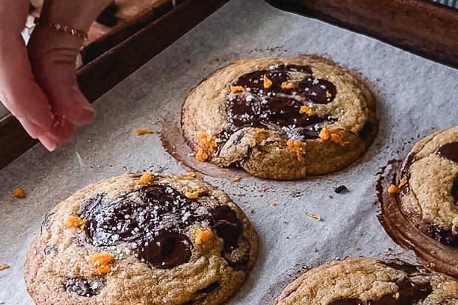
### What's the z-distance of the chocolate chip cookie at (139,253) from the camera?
roughly 47.5 centimeters

